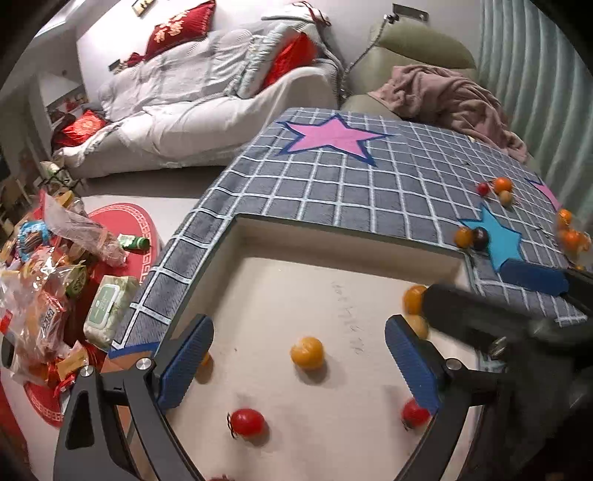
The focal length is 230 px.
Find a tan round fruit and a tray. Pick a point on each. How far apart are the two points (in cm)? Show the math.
Tan round fruit: pixel (307, 351), depth ≈ 13.0 cm
Tray: pixel (274, 283), depth ≈ 18.6 cm
Difference across the image ≈ 4.3 cm
Depth difference = 18.6 - 13.0 = 5.6 cm
Straight-line distance = √(difference across the image² + depth difference²) = √(4.3² + 5.6²) = 7.1 cm
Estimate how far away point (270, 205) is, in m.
0.253
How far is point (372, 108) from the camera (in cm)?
67.9
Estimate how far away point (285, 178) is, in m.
0.287
